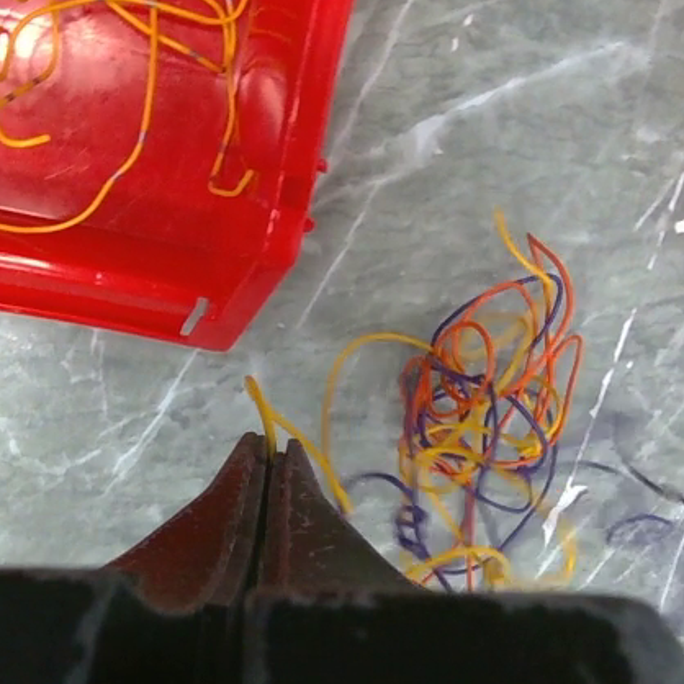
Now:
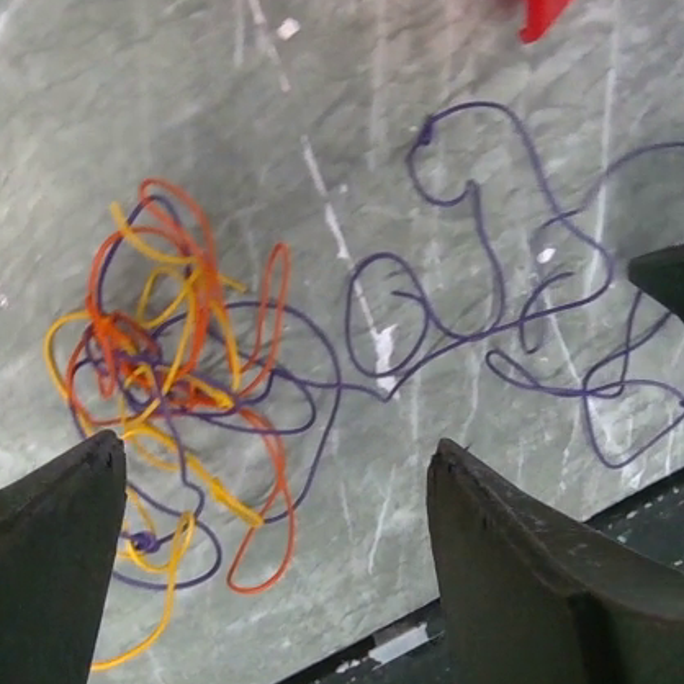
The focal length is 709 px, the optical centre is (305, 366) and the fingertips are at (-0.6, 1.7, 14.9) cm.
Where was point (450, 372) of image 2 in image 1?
[592, 545]
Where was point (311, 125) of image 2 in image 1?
[645, 304]
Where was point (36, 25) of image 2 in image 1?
[536, 102]
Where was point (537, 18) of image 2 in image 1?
out of view
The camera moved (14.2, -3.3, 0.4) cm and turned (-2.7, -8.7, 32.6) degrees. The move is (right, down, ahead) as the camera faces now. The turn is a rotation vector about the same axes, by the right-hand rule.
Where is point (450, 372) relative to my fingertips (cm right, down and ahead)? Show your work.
Same point in image 1: (592, 545)
Lens distortion: small
Corrected for the turn = (592, 545) rotated by (2.7, 8.7, -32.6) degrees = (767, 297)
Parallax in x = 767 - 450 = 317 px
Pixels from centre = 767 - 305 = 462 px
Depth = (focal length * move right - pixels from centre * move ahead) / parallax = (709 * 14.2 - 462 * 0.4) / 317 = (10067.8 - 184.8) / 317 = 9883 / 317 = 31.2 cm
Right of the camera = (x - centre x) * depth / focal length = (450 - 305) * 31.2 / 709 = 6.4 cm
Down from the camera = (y - centre y) * depth / focal length = (372 - 366) * 31.2 / 709 = 0.3 cm
Offset = (right, down, depth) - fingertips = (6.4, 0.3, 31.2) - (-0.6, 1.7, 14.9) = (7.0, -1.4, 16.3) cm
Is that point where the fingertips would close? no
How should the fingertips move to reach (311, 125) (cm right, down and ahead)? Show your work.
Same point in image 1: (645, 304)
Lens distortion: small
Corrected for the turn = (645, 304) rotated by (2.7, 8.7, -32.6) degrees = (679, 43)
Parallax in x = 679 - 311 = 368 px
Pixels from centre = 679 - 305 = 374 px
Depth = (focal length * move right - pixels from centre * move ahead) / parallax = (709 * 14.2 - 374 * 0.4) / 368 = (10067.8 - 149.6) / 368 = 9918.2 / 368 = 27.0 cm
Right of the camera = (x - centre x) * depth / focal length = (311 - 305) * 27.0 / 709 = 0.2 cm
Down from the camera = (y - centre y) * depth / focal length = (125 - 366) * 27.0 / 709 = -9.2 cm
Offset = (right, down, depth) - fingertips = (0.2, -9.2, 27.0) - (-0.6, 1.7, 14.9) = (0.8, -10.9, 12.1) cm
Is that point where the fingertips would close? no
